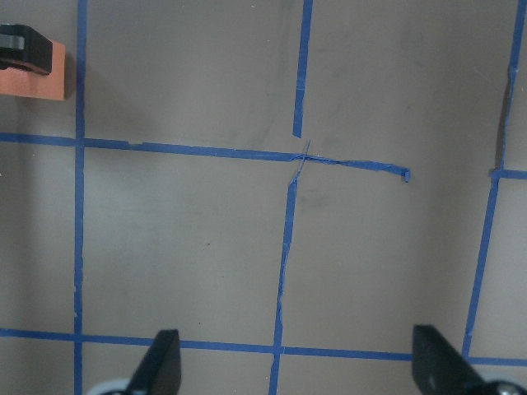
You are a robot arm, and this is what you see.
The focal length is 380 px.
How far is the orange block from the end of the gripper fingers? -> roughly 36cm
